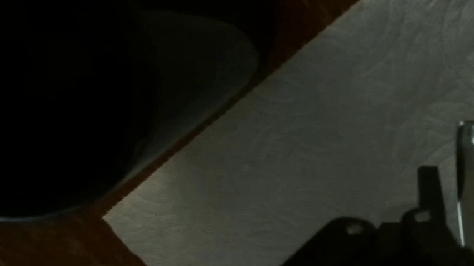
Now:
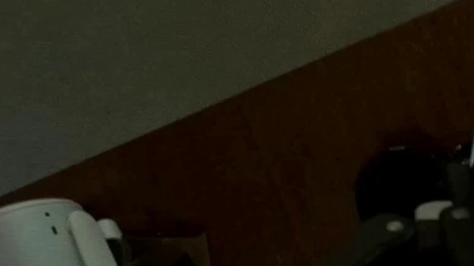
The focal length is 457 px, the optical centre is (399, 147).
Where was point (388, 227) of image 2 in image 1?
on the gripper
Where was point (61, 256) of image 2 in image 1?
out of view
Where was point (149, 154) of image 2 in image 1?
out of view
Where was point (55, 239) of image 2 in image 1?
out of view
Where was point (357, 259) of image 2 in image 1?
on the gripper
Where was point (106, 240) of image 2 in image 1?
out of view
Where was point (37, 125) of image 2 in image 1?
out of view
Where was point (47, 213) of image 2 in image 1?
out of view
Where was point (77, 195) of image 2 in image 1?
out of view
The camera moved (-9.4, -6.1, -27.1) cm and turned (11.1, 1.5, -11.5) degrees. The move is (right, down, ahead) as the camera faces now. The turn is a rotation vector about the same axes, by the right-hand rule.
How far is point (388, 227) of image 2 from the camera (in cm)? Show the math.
Same point in image 1: it moves with the camera, so can't triangulate
Estimated depth ≈ 11.9 cm
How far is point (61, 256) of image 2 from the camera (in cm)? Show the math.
Same point in image 1: out of view, so can't triangulate
Estimated depth ≈ 41.5 cm
